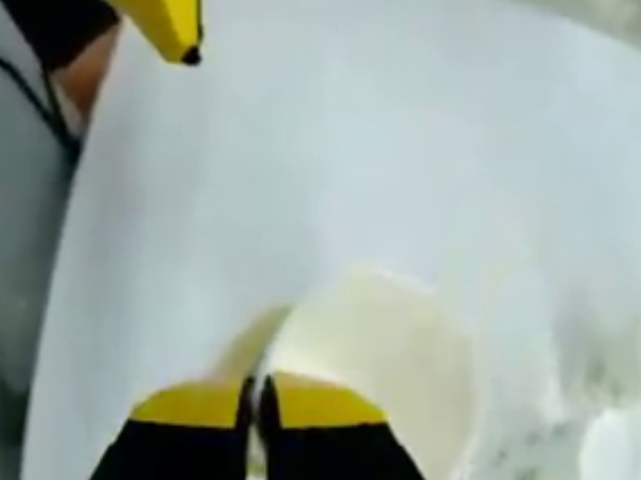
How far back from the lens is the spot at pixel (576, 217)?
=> 0.381 meters
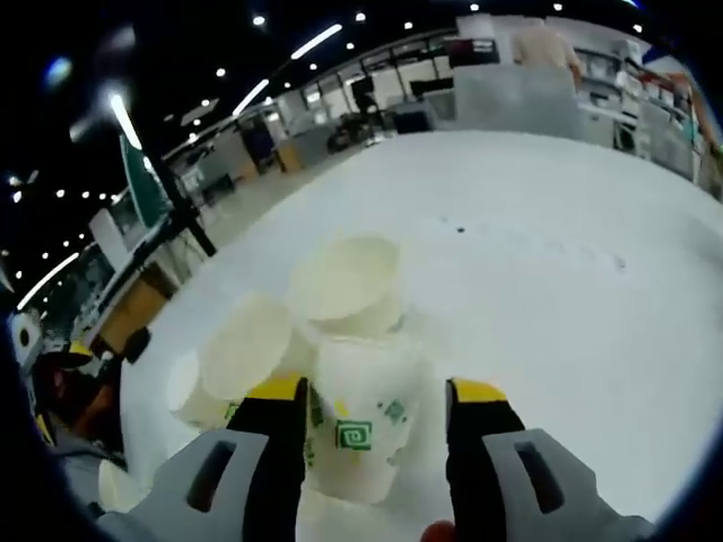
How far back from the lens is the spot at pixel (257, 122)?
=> 4.182 meters
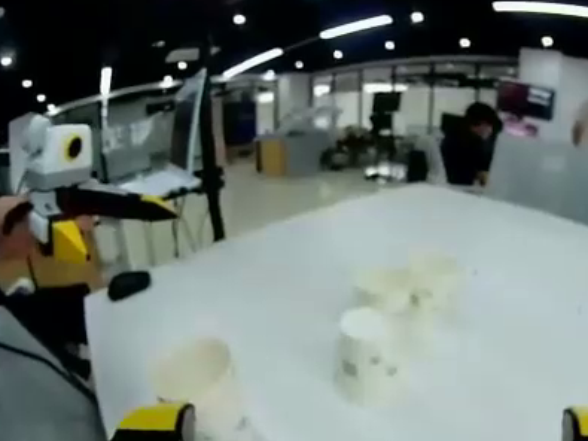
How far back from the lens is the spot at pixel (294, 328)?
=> 0.400 meters
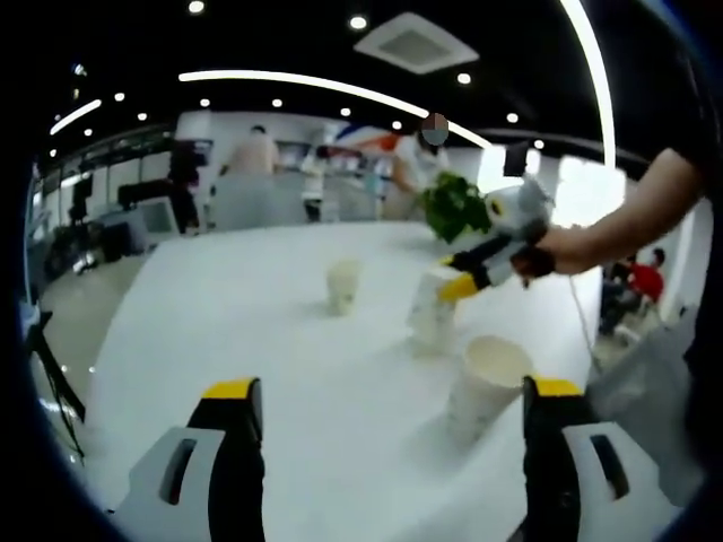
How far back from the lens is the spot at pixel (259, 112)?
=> 3.601 meters
